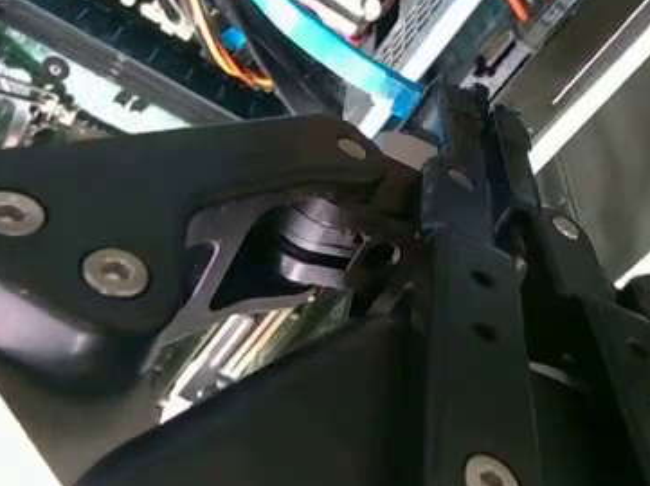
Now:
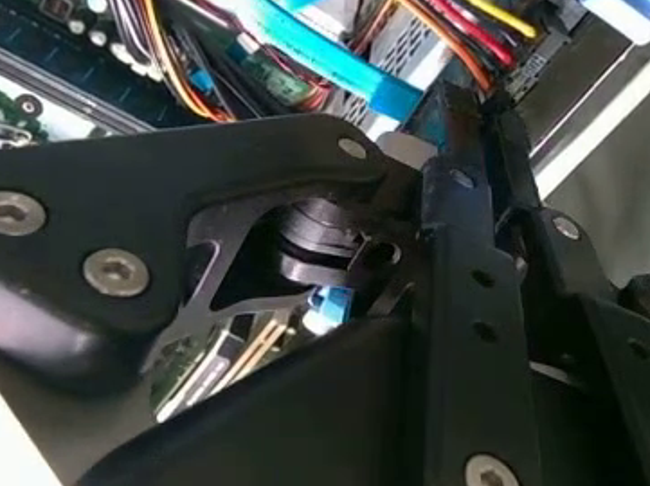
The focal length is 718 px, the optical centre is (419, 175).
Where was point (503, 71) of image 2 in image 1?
[541, 1]
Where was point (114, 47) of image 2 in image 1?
[143, 8]
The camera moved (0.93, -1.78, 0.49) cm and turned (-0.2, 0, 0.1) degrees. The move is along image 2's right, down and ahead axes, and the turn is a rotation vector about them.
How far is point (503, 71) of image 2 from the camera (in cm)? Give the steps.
Same point in image 1: (541, 1)
Lens distortion: small
With the camera's turn undone = (541, 1) rotated by (0.2, 0, -0.1) degrees = (541, -2)
Parallax in y = -2 - 71 = -73 px
Pixels from centre = -2 - 175 = -177 px
Depth = (focal length * move down - pixels from centre * move ahead) / parallax = (718 * (-1.78) - (-177) * 0.49) / (-73) = (-1278.04 - (-86.73)) / (-73) = -1191.31 / (-73) = 16.3 cm
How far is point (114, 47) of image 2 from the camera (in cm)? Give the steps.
Same point in image 1: (143, 8)
Lens distortion: small
With the camera's turn undone = (143, 8) rotated by (0.2, 0, -0.1) degrees = (142, 6)
Parallax in y = 6 - 47 = -41 px
Pixels from centre = 6 - 175 = -169 px
Depth = (focal length * move down - pixels from centre * move ahead) / parallax = (718 * (-1.78) - (-169) * 0.49) / (-41) = (-1278.04 - (-82.81)) / (-41) = -1195.23 / (-41) = 29.2 cm
